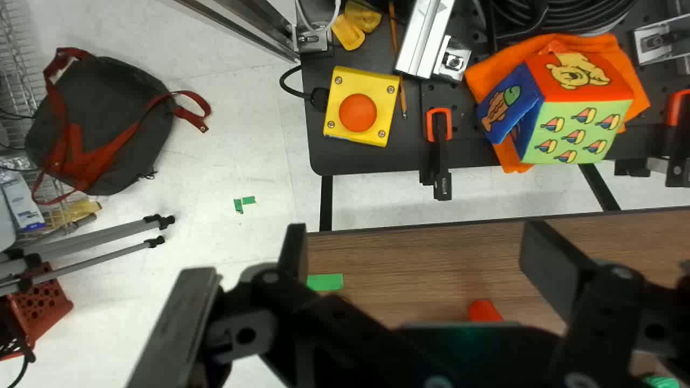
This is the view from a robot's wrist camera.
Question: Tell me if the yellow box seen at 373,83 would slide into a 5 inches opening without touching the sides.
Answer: yep

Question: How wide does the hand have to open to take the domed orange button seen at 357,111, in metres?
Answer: 0.04 metres

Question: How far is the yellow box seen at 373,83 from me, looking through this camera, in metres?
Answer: 0.42 metres

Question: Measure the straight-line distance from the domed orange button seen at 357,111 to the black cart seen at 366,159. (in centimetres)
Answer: 12 centimetres

